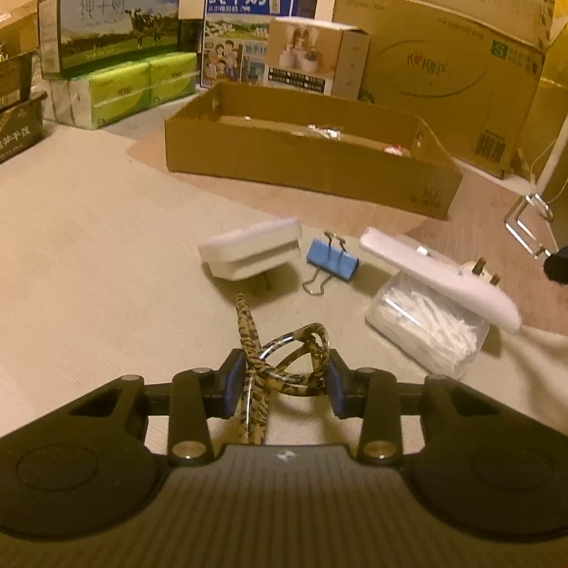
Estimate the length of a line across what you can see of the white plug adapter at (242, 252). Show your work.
Real span ~ 6.9 cm
Endpoints: (205, 265), (302, 234)
Span in the image = sqrt((302 - 205)**2 + (265 - 234)**2) = 102 px
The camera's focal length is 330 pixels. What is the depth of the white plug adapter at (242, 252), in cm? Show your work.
Depth = focal length * real span / span in the image = 330 * 6.9 / 102 = 22.3 cm
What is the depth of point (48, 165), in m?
0.354
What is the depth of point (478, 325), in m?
0.215
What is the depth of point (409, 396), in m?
0.093
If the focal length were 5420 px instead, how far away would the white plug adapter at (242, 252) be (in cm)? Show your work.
Depth = focal length * real span / span in the image = 5420 * 6.9 / 102 = 366.6 cm
